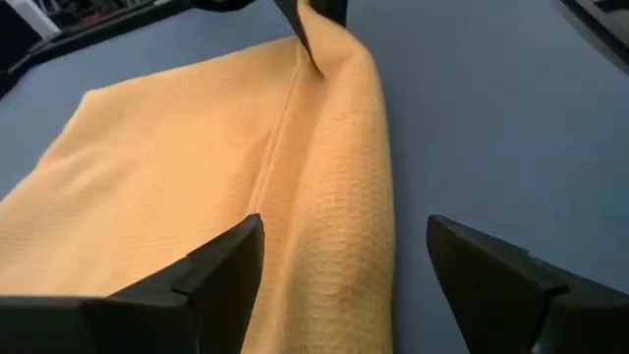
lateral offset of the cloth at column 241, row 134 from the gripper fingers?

Left 6.0 centimeters

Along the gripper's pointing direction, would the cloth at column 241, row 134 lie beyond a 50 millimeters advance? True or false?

True

